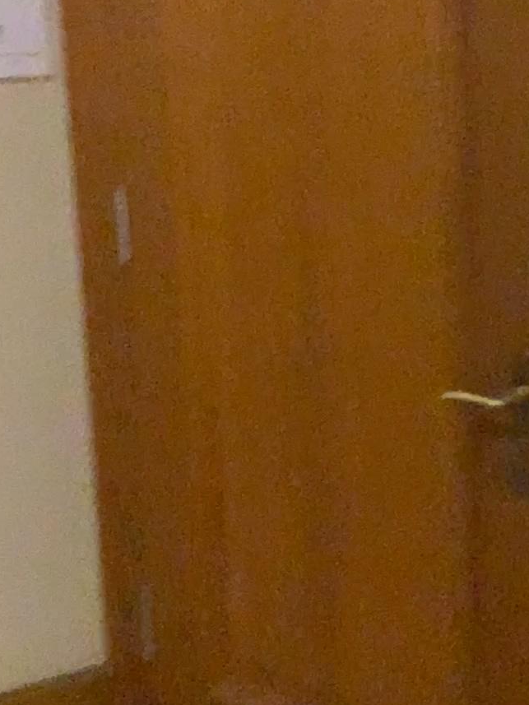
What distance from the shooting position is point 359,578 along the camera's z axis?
2418mm

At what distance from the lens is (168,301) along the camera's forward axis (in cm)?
264

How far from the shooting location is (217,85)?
2.43 metres

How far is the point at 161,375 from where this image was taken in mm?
2707

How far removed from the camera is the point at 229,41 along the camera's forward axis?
2388 mm

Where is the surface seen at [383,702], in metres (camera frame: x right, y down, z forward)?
(0.22, 0.64, 2.43)

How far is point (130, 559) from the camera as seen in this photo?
2913 mm

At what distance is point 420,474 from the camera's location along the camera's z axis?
7.41 ft

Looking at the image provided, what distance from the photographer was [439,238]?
2.13 metres

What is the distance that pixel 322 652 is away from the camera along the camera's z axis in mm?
2533
